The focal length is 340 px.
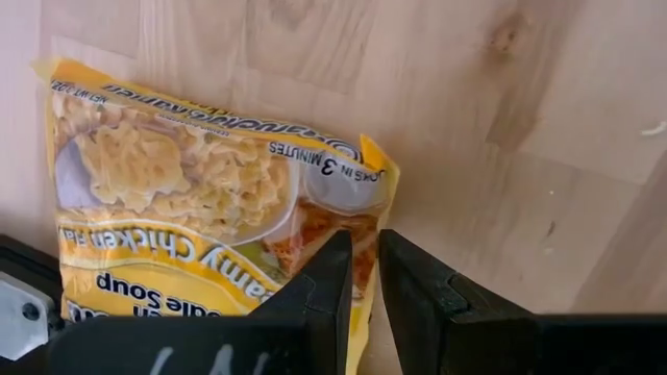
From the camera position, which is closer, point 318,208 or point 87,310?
point 318,208

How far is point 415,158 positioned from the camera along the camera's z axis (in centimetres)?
11.7

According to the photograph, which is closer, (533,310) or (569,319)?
(569,319)

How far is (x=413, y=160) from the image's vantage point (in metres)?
0.117

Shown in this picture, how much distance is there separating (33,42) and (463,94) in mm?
183

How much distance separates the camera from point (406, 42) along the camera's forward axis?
0.108 metres

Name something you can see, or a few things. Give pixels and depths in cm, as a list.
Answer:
- yellow creamy chicken packet (199, 223): 11.3 cm

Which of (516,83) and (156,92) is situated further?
(156,92)

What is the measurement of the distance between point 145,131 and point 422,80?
0.093m

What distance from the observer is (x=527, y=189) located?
0.359 ft

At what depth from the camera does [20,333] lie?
16.8 centimetres

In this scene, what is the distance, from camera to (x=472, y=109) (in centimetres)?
10.8

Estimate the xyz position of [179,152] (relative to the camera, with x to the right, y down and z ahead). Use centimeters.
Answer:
(-5.1, -1.2, 10.9)

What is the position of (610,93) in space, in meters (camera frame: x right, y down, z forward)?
(0.080, -0.028, 0.097)

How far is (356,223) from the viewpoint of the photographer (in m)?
0.107

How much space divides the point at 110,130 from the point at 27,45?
0.086 meters

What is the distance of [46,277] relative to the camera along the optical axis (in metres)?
0.175

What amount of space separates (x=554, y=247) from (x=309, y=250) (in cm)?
8.2
